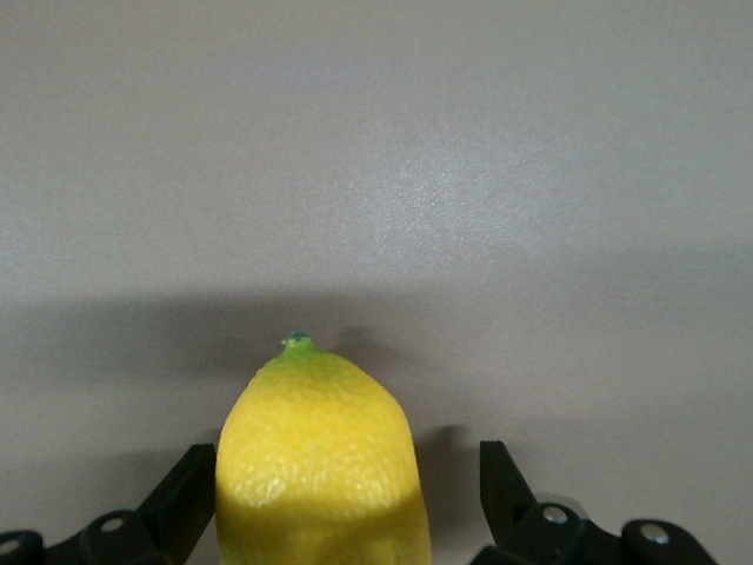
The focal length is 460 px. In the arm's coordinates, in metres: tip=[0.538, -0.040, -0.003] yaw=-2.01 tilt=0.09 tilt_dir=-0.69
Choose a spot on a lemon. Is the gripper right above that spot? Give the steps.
Lemon: at (320, 487)
Going straight down, the gripper lands at: (349, 450)
Gap right in the image ≈ -0.005 m
Gap up in the image ≈ 0.011 m (measured in the arm's xy plane; from this camera angle, the point appears below the landing spot)
Image right, in the arm's axes = (cos(yaw), sin(yaw)) = (cos(-2.01), sin(-2.01)) = (-0.425, -0.905)
Image up, in the arm's axes = (-sin(yaw), cos(yaw)) = (0.905, -0.425)
Move = gap right × image right + gap up × image up = -0.005 × (-0.425, -0.905) + 0.011 × (0.905, -0.425) = (0.012, 0.000) m
Goal = tip + move = (0.538, -0.040) + (0.012, 0.000) = (0.550, -0.040) m
Distance to move = √(0.012² + 0.000²) = 0.012 m
Lined up (within 0.02 m)? 0.012 < 0.02, so yes
